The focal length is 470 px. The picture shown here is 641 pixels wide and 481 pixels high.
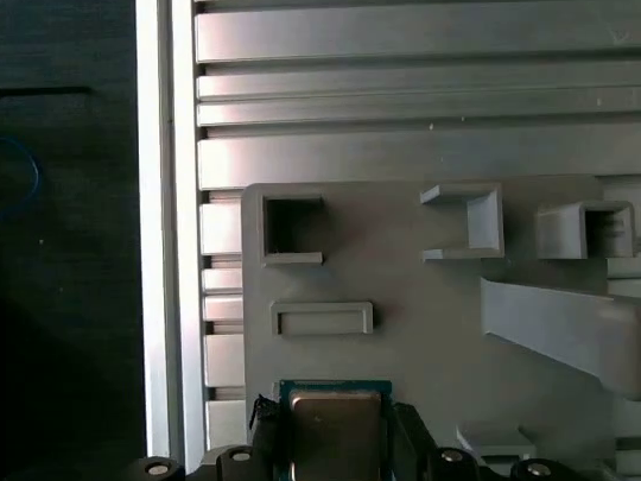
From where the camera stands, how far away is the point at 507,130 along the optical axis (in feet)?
0.946

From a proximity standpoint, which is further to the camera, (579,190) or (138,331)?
(138,331)

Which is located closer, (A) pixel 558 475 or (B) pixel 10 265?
(A) pixel 558 475

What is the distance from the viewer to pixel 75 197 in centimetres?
113.2

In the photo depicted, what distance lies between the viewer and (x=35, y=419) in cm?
110.9

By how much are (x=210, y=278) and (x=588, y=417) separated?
0.239 meters

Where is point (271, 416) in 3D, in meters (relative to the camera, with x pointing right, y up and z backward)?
(-0.015, -0.053, -0.143)

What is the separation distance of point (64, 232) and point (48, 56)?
443 mm

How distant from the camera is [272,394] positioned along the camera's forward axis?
10.70 inches

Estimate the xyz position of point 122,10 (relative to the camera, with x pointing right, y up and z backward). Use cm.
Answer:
(-49.2, 57.4, -114.4)

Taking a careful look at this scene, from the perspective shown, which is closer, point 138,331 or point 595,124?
point 595,124

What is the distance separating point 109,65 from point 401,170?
110.0cm

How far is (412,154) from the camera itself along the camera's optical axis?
0.287 m

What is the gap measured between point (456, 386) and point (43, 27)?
1317 mm

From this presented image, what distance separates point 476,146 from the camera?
28.8 centimetres

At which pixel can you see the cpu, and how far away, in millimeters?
(334, 438), 150 millimeters

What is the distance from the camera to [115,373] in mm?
1117

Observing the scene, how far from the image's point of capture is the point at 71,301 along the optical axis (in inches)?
44.11
